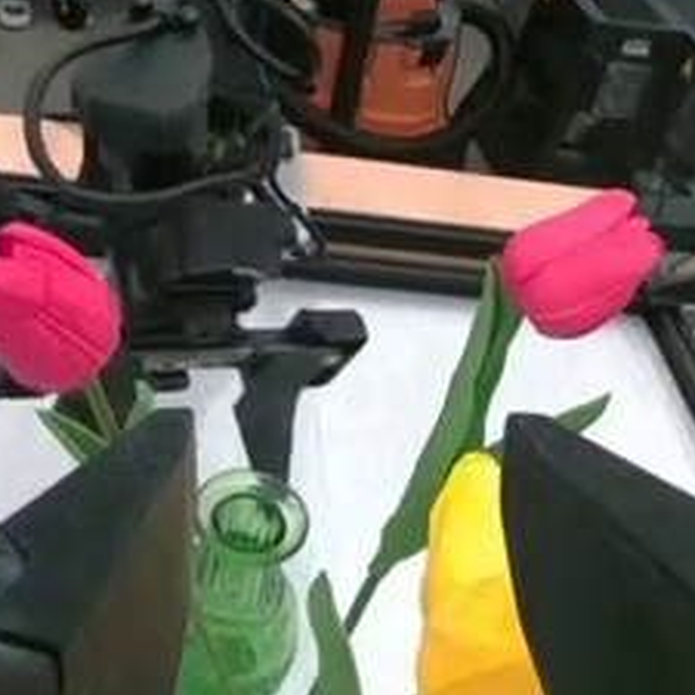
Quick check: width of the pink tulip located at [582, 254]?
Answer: 0.045 m wide.
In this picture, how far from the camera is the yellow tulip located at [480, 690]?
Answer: The camera is 0.191 m from the yellow tulip located at [480, 690].
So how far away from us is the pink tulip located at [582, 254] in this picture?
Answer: Depth: 0.289 m.
